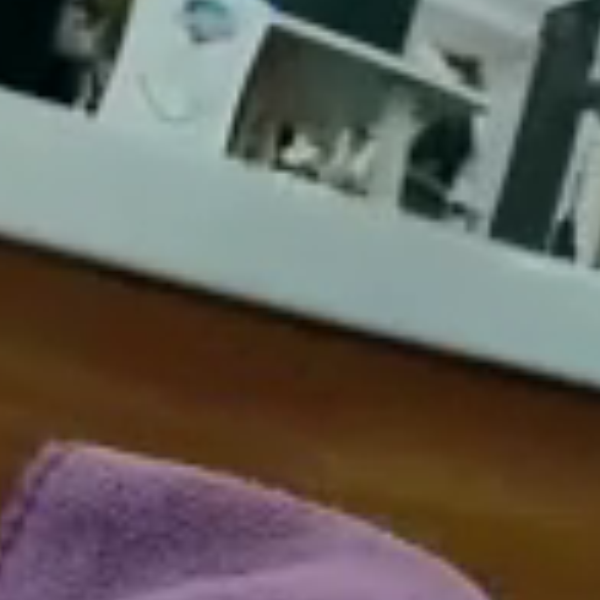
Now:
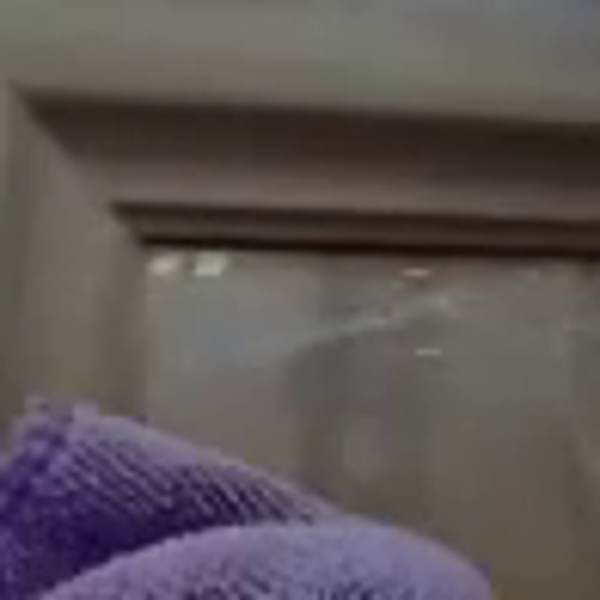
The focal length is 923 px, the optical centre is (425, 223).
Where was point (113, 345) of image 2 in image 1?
out of view
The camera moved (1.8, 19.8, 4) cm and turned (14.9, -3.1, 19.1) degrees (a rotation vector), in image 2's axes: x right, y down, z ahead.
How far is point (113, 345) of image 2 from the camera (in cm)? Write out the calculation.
Same point in image 1: out of view, so can't triangulate
Depth by eye ≈ 11.0 cm
